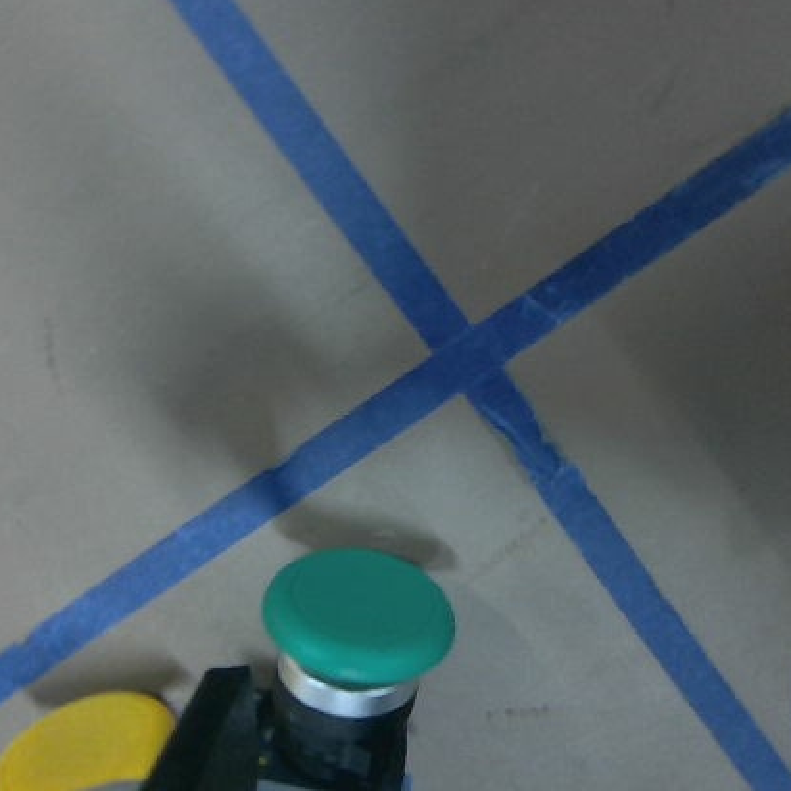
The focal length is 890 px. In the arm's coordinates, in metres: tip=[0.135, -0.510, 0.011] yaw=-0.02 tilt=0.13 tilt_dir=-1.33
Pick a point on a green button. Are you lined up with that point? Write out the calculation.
Green button: at (359, 619)
Where the gripper would land: (503, 607)
Gap right in the image ≈ -0.029 m
Gap up in the image ≈ 0.005 m
Image right, in the arm's axes = (cos(yaw), sin(yaw)) = (cos(-0.02), sin(-0.02)) = (1.000, -0.020)
Image up, in the arm's axes = (-sin(yaw), cos(yaw)) = (0.020, 1.000)
Move = gap right · image right + gap up · image up = -0.029 · (1.000, -0.020) + 0.005 · (0.020, 1.000) = (-0.029, 0.006) m
Goal = tip + move = (0.135, -0.510) + (-0.029, 0.006) = (0.106, -0.504) m
Distance to move = √((-0.029)² + 0.006²) = 0.030 m
Lined up (within 0.02 m)? 0.030 ≥ 0.02, so no
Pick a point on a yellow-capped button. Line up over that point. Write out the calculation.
Yellow-capped button: at (104, 740)
Where the gripper would land: (503, 607)
Gap right in the image ≈ -0.083 m
Gap up in the image ≈ -0.024 m
Image right, in the arm's axes = (cos(yaw), sin(yaw)) = (cos(-0.02), sin(-0.02)) = (1.000, -0.020)
Image up, in the arm's axes = (-sin(yaw), cos(yaw)) = (0.020, 1.000)
Move = gap right · image right + gap up · image up = -0.083 · (1.000, -0.020) + (-0.024) · (0.020, 1.000) = (-0.083, -0.022) m
Goal = tip + move = (0.135, -0.510) + (-0.083, -0.022) = (0.052, -0.532) m
Distance to move = √((-0.083)² + (-0.022)²) = 0.086 m
Lined up before moving (within 0.02 m)? 0.086 ≥ 0.02, so no
